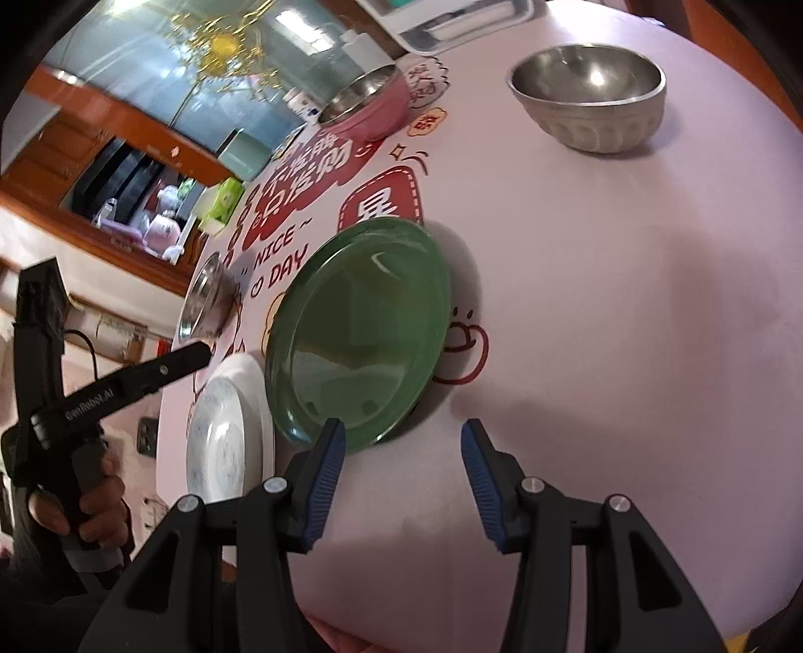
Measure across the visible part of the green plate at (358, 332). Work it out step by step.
Physical size ≈ 14.9 cm
Opposite edges: (326, 418), (401, 219)
Apparent size = sqrt((401 - 326)^2 + (418 - 219)^2) = 213 px
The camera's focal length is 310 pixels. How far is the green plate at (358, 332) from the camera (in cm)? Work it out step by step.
Depth = focal length * physical size / apparent size = 310 * 14.9 / 213 = 21.7 cm
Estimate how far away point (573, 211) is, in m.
0.151
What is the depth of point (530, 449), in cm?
13.1
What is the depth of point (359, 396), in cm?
19.5
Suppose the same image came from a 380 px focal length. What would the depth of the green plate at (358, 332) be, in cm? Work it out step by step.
Depth = focal length * physical size / apparent size = 380 * 14.9 / 213 = 26.6 cm
